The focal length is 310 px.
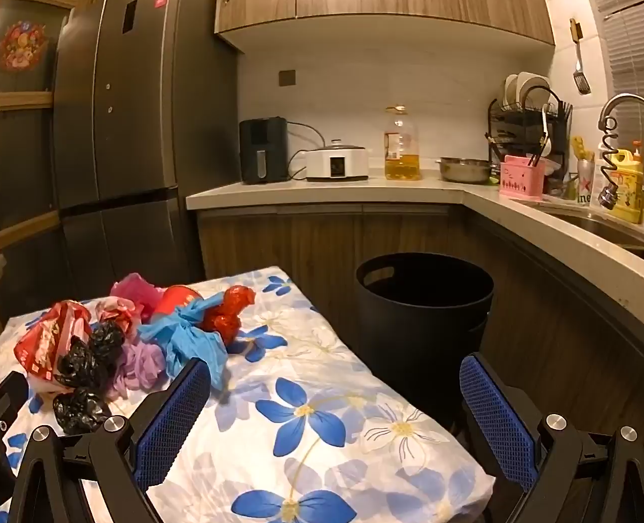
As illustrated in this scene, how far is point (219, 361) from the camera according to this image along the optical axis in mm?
321

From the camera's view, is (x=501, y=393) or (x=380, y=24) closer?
(x=501, y=393)

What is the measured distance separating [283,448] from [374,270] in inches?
14.00

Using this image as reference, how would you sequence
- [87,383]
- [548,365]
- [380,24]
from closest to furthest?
[87,383] < [548,365] < [380,24]

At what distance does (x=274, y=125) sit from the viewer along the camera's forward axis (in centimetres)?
125.2

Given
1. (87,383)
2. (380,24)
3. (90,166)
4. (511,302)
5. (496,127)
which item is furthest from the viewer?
(496,127)

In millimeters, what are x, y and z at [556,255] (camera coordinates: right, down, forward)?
(376, -14, 387)

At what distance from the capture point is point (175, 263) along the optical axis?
39.16 inches

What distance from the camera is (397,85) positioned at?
130.4 cm

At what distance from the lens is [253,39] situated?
1.143 m

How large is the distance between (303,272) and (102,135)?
0.951m

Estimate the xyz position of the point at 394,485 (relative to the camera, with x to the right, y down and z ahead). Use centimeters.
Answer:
(6.2, 19.5, 20.9)

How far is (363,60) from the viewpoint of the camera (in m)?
1.279

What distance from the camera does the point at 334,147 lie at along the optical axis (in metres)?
1.183

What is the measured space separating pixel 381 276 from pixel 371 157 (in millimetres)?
1024

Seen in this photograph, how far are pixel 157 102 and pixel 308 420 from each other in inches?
40.04

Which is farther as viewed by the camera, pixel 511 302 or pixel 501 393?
pixel 511 302

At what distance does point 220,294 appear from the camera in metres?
0.385

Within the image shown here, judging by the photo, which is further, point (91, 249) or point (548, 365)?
point (91, 249)

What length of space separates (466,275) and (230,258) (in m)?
0.850

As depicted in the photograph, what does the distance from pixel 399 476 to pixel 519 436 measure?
0.698ft

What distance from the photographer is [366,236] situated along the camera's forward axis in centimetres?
101.5

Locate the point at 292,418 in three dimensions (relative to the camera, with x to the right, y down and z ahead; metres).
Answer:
(-0.032, 0.162, 0.288)
